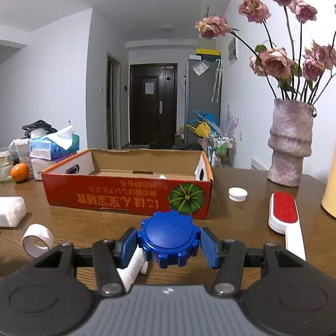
[request] What's the z-distance of the surface at (x=292, y=277) from the camera?
[reply] 5.0 cm
[request] What's the z-distance of the table at (x=246, y=214) from the camera?
[reply] 33.2 cm
[request] What's the z-distance of the cardboard box at (x=127, y=196) from the camera?
[reply] 31.7 cm
[request] What's the z-distance of the surface at (x=30, y=78) from the camera?
[reply] 237.1 cm
